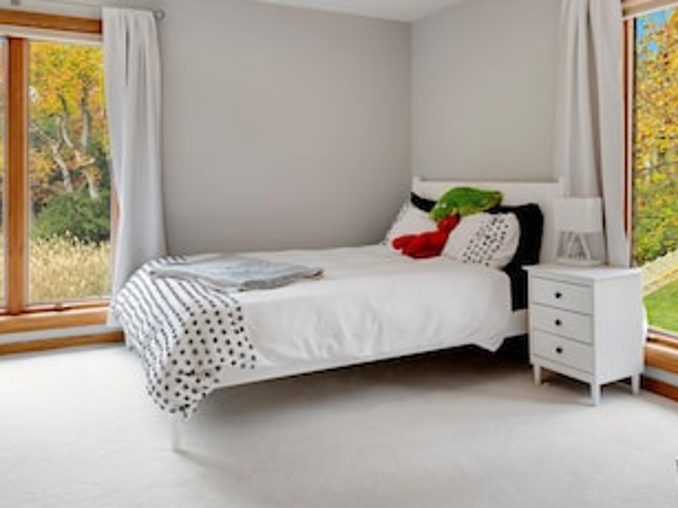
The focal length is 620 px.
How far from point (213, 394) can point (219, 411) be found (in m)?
0.24

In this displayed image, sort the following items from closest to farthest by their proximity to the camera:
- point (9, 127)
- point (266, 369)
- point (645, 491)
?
1. point (645, 491)
2. point (266, 369)
3. point (9, 127)

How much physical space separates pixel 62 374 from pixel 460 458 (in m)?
2.38

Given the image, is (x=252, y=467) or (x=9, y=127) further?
(x=9, y=127)

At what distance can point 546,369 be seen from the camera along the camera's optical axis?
3.58 meters

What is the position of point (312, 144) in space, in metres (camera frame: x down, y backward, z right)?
(-0.89, -4.90, -0.21)

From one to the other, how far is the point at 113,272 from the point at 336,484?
8.14ft

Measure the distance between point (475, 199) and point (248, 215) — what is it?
5.65ft

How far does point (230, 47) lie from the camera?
14.8ft

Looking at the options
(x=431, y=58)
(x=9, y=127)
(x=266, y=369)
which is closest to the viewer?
(x=266, y=369)

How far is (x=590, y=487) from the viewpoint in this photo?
2347 mm

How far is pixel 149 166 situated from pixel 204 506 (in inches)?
102

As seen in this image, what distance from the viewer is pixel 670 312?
3387 mm

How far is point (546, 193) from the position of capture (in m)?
3.72

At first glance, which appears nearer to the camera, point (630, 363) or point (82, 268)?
point (630, 363)

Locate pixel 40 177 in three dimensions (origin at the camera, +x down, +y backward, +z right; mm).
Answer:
(-529, -4215, -1990)

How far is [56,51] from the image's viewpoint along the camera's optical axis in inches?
164

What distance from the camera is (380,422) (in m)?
2.99

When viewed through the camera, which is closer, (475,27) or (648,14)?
(648,14)

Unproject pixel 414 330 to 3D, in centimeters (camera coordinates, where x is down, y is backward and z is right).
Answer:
(37, -320, 39)

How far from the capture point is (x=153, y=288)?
3298 millimetres

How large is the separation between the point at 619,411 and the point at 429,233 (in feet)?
5.31

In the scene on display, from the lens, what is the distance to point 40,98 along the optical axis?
417 centimetres
